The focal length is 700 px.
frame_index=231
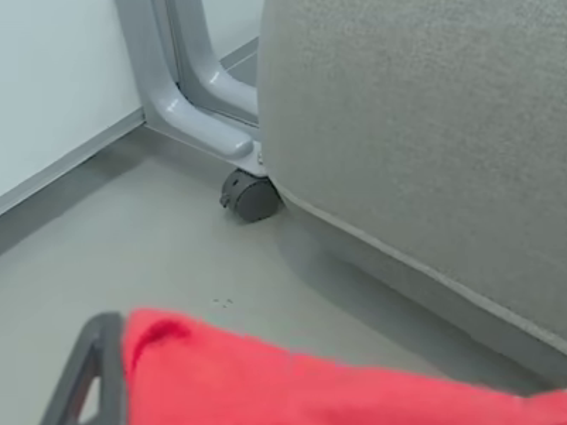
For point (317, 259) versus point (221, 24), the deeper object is point (221, 24).
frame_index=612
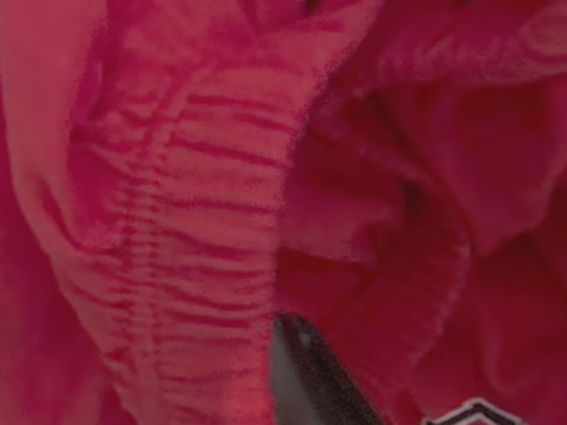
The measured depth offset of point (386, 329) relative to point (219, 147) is 39 millimetres.
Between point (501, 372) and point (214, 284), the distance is 67 millimetres.
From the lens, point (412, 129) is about 114 millimetres away.
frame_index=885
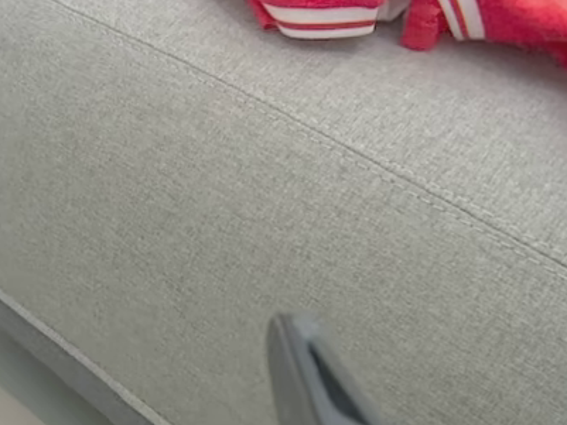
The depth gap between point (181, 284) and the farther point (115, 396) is 73 millimetres.
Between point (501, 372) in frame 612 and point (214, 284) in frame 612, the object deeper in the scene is point (501, 372) in frame 612.
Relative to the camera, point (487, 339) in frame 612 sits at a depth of 136 millimetres.
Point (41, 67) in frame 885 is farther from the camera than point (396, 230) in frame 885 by 68 millimetres.
